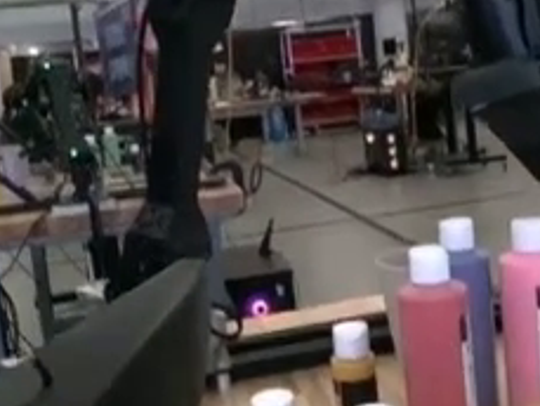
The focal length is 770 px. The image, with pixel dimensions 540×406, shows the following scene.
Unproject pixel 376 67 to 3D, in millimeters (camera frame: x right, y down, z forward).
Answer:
(783, -994, 5530)

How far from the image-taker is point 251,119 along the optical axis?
18.468 feet

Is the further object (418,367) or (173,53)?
(173,53)

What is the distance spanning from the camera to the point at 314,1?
17.878ft

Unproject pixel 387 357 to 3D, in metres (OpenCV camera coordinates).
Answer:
(0.122, 0.157, 0.784)

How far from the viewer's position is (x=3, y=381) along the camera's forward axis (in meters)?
0.073

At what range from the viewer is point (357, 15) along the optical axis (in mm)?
5476

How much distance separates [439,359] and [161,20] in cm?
36.7

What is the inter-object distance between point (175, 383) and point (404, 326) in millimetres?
469

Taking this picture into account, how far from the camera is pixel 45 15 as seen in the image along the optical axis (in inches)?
206.80

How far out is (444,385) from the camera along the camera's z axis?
0.530 meters

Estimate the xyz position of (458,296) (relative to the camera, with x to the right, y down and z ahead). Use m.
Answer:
(0.130, 0.063, 0.522)

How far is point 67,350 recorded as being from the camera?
79 millimetres

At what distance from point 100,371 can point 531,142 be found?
512mm

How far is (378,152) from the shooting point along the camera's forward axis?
5599mm

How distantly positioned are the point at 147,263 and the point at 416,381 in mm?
294

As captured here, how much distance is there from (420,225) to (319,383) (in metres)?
3.633

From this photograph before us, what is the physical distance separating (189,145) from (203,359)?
609 mm

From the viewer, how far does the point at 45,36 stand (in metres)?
5.267
